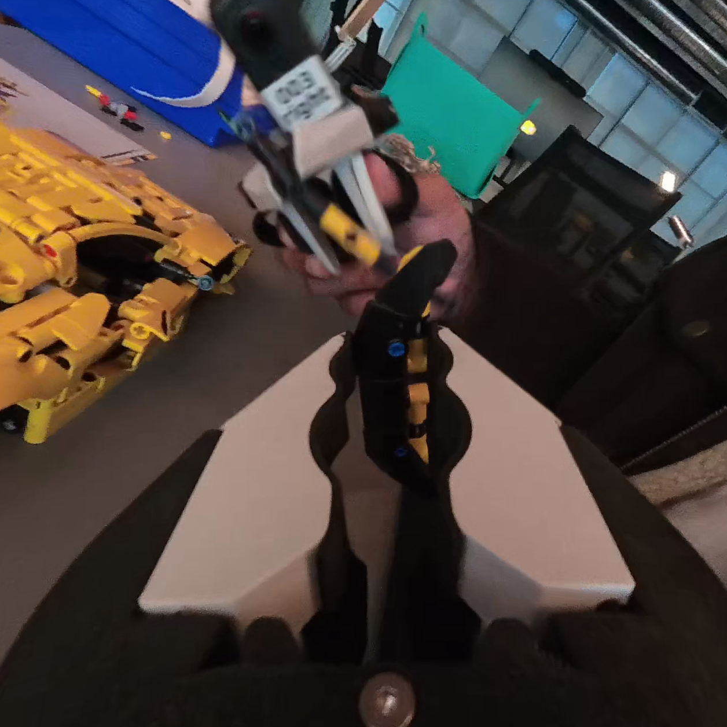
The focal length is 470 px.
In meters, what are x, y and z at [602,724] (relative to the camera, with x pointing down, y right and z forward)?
(0.037, 0.025, 0.045)

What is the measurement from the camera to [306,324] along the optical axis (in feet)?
1.171

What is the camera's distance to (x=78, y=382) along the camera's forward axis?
0.185 metres

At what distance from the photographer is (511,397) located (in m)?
0.101

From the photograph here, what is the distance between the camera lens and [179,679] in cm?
5.6

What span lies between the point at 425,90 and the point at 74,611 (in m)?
1.496

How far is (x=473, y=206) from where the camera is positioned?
4.777 feet

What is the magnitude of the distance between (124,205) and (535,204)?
138.0 cm

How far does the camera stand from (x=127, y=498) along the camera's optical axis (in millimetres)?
186

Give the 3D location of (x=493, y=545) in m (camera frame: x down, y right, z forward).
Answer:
(0.027, 0.020, 0.068)

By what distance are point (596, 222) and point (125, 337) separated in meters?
1.343

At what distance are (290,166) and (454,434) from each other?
114 millimetres

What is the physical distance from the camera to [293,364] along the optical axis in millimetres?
310

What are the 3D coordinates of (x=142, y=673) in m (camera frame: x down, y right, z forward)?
(0.037, -0.026, 0.057)

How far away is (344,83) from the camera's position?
287.7cm

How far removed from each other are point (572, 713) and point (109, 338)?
19.1 cm

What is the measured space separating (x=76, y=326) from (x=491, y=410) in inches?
5.98

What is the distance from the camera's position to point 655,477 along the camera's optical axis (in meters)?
0.278
